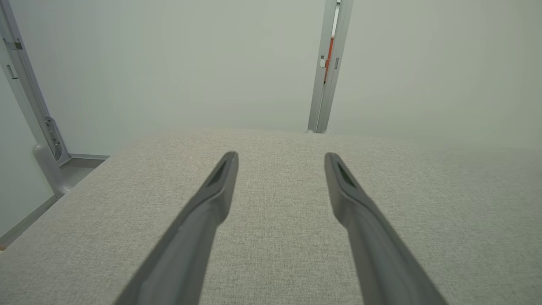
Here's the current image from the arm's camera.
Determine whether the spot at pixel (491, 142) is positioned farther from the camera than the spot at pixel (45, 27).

yes

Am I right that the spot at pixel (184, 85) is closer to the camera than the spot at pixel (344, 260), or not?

no

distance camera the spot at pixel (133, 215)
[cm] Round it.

26 cm

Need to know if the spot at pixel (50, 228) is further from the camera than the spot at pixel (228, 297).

yes

